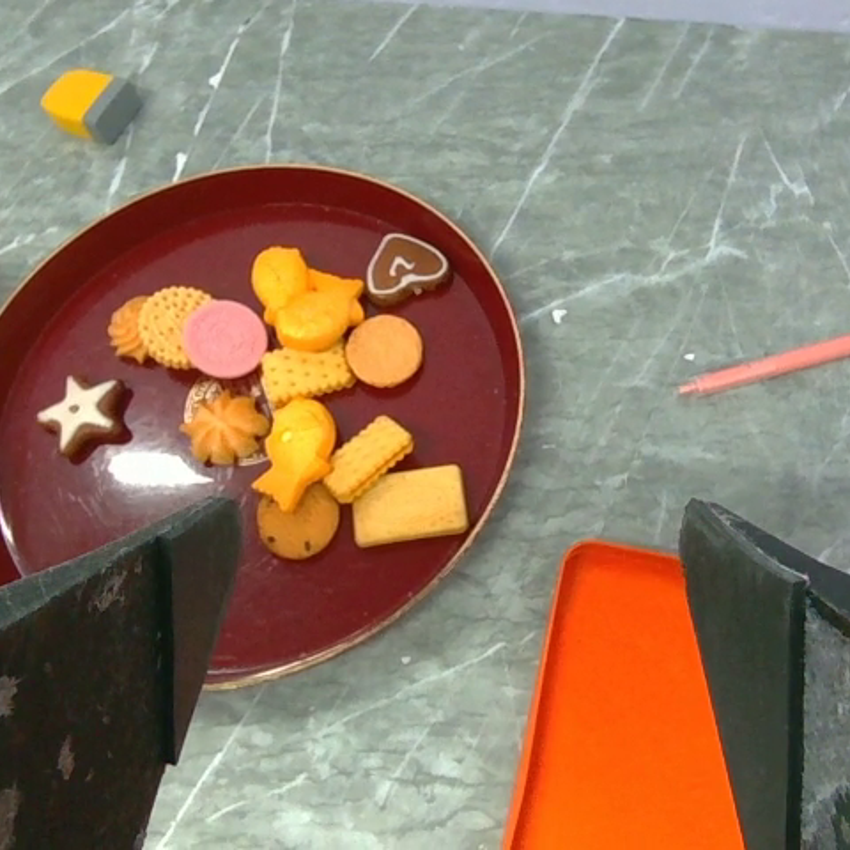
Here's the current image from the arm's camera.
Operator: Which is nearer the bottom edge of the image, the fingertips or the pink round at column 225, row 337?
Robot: The fingertips
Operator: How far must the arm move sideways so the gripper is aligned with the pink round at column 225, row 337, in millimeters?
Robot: Left: 139mm
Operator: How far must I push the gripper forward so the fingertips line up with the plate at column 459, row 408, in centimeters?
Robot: Around 18.9cm
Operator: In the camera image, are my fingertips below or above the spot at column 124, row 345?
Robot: Below
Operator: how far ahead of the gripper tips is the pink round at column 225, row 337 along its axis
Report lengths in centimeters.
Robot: Around 22.4cm
